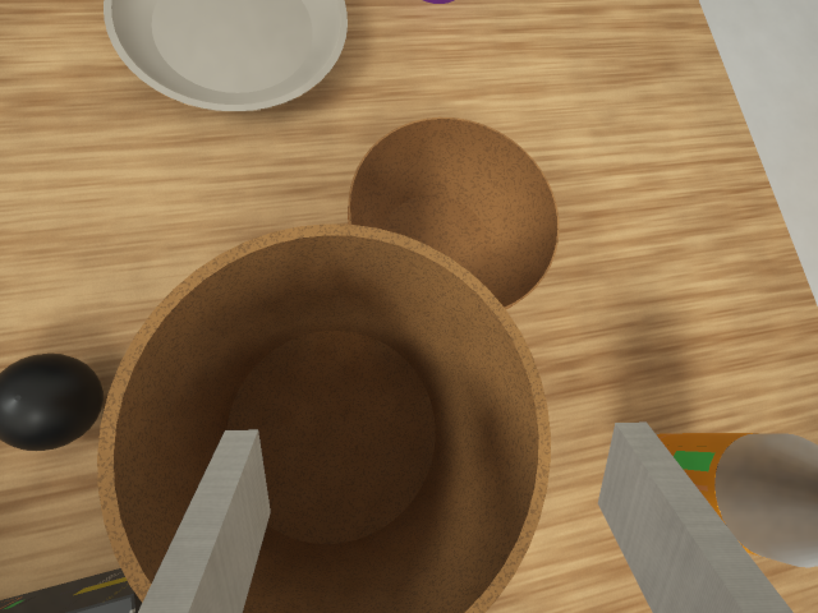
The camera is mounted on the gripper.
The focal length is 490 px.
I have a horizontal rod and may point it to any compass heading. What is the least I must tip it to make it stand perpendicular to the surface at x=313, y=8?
66°
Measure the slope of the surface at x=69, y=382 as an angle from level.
50°
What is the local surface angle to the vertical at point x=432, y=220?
90°
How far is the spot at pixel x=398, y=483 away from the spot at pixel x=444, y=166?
0.174 m
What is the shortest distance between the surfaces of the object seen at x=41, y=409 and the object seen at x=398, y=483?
0.050 m
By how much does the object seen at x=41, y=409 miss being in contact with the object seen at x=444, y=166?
0.130 m
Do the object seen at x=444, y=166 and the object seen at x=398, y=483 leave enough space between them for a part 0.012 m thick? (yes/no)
No
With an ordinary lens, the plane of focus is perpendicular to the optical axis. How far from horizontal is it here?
17°
